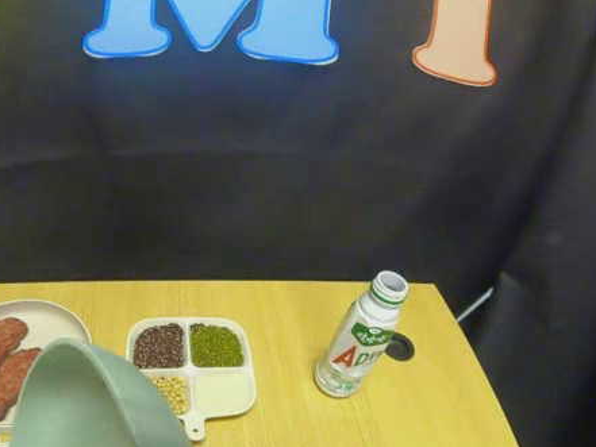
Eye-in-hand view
farther object (point (x=388, y=39) | the wooden table at (x=418, y=444)) - Point (x=388, y=39).
farther one between point (x=298, y=327) and the small white bottle at (x=360, y=336) - Point (x=298, y=327).
point (x=218, y=388) depth value - 48.0 centimeters.
distance camera to point (x=339, y=304) - 70.0 centimeters.
viewer distance to point (x=499, y=245) - 93.4 centimeters.
